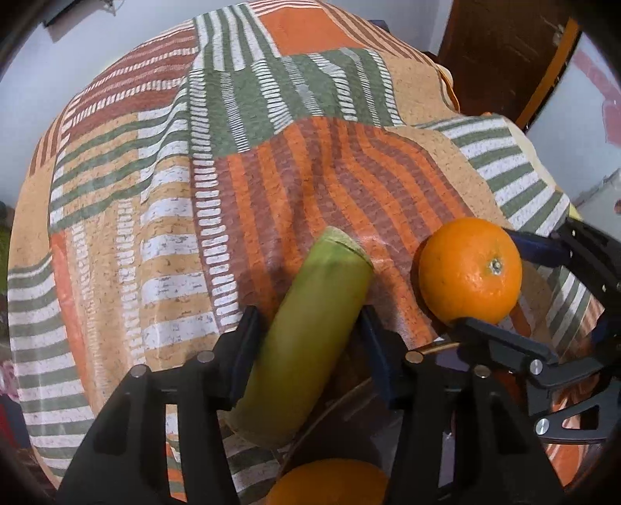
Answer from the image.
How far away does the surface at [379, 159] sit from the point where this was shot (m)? 0.169 m
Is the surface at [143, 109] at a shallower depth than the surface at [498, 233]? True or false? false
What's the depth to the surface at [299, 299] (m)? 0.105 m
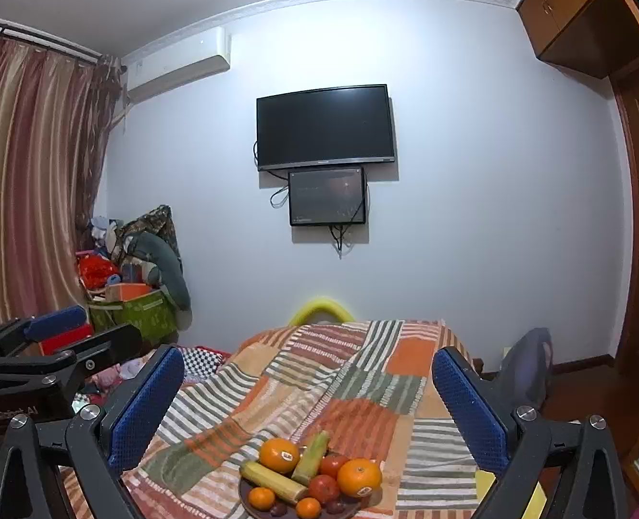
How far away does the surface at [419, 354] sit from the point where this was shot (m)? 0.754 m
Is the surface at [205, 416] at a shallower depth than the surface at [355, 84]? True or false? true
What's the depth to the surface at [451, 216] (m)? 1.421 m
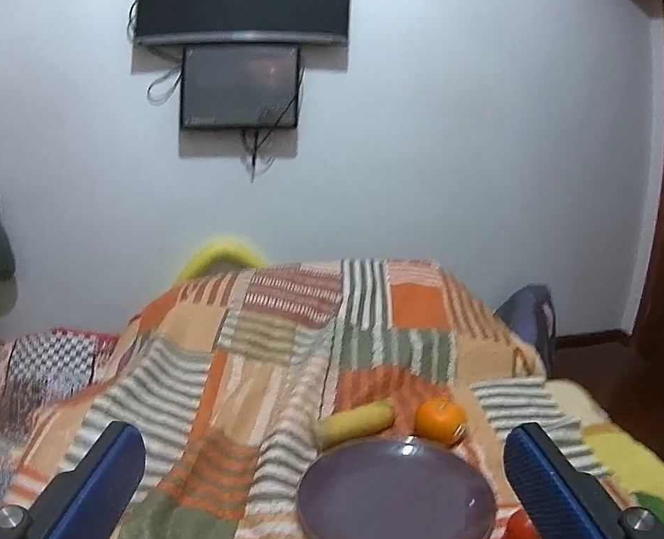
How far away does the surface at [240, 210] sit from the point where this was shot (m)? 1.489 m
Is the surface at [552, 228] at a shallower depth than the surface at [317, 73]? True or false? false
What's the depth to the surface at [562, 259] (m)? 1.834 m
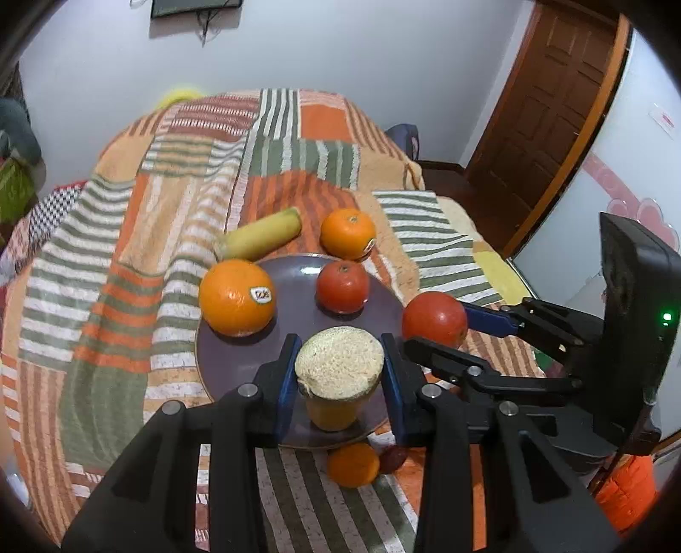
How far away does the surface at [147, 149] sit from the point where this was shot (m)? 0.317 m
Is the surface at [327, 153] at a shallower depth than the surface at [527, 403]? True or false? false
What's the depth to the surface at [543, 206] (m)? 0.935 m
